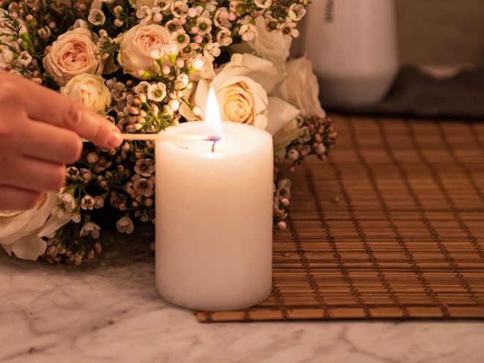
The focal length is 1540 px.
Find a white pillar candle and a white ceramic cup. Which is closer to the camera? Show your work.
White pillar candle: at (213, 218), depth ≈ 97.8 cm
White ceramic cup: at (352, 37), depth ≈ 137.8 cm
Depths: 97.8 < 137.8
Closer: white pillar candle
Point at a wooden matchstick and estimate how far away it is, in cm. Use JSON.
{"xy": [167, 137], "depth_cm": 100.0}
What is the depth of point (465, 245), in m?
1.09
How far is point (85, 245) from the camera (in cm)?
107.7
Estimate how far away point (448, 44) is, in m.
1.64
